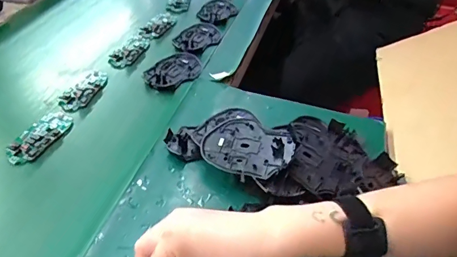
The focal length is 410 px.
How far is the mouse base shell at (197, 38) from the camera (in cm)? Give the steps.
Endpoints: (177, 49), (217, 28)
True size ≈ 8.6 cm
Apparent size = √((217 - 177)² + (49 - 28)²) = 45 px
Distance = focal length × true size / apparent size = 410 × 8.6 / 45 = 78.4 cm
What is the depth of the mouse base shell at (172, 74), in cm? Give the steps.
Endpoints: (148, 85), (198, 58)
True size ≈ 9.6 cm
Apparent size = √((198 - 148)² + (85 - 58)²) = 57 px
Distance = focal length × true size / apparent size = 410 × 9.6 / 57 = 69.1 cm
